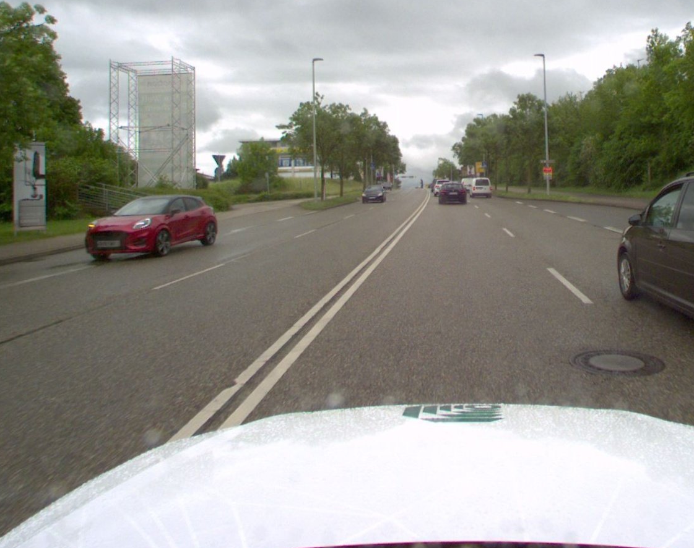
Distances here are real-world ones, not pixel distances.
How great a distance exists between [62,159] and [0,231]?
10924 millimetres

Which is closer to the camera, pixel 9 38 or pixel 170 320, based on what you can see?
pixel 170 320

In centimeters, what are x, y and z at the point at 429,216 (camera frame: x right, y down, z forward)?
(362, -239, 2495)

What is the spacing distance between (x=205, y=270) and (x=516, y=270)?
19.5 ft

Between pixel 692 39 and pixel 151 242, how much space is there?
25.4 metres

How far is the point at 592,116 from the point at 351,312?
136 feet

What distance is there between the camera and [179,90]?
4304 cm

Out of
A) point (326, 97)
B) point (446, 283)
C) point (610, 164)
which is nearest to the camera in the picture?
point (446, 283)

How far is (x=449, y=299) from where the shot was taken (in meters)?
7.59

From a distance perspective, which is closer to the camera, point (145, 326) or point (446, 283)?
point (145, 326)

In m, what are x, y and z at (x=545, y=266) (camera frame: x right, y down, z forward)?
(3.48, -0.11, 10.07)

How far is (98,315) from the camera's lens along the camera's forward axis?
835cm

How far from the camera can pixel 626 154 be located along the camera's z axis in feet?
116

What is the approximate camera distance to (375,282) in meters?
9.26

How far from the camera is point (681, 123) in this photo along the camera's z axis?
3205cm

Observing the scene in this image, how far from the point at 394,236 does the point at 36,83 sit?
1030cm

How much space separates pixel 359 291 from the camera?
861cm

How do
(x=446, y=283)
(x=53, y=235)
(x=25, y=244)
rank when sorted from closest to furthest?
(x=446, y=283) → (x=25, y=244) → (x=53, y=235)

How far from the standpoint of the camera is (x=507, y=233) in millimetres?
16469

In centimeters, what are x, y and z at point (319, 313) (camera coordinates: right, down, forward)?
(-25, 42, 717)

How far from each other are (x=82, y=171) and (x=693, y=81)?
1216 inches

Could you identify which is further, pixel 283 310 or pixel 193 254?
pixel 193 254

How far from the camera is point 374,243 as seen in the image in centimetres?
1511
